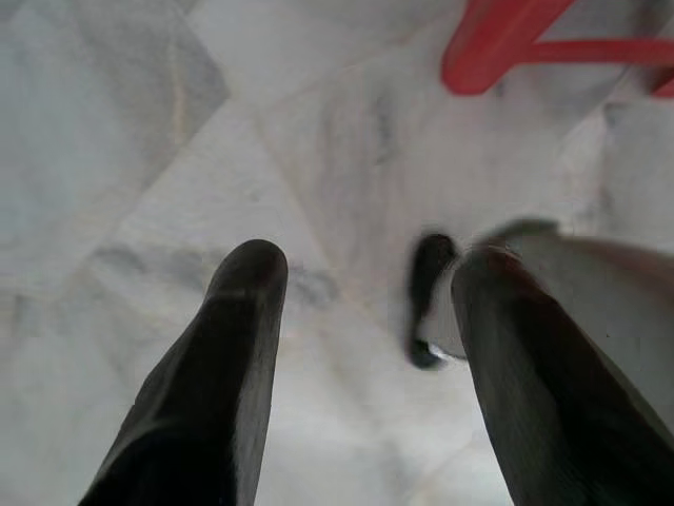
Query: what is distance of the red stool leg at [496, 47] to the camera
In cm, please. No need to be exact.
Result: ~47 cm
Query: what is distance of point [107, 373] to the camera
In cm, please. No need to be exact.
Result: ~70 cm
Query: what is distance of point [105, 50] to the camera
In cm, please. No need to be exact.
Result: ~65 cm
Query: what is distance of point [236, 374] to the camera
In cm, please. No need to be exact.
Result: ~6 cm
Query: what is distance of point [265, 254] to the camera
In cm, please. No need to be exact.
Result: ~10 cm
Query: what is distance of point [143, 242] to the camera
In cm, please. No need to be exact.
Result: ~67 cm
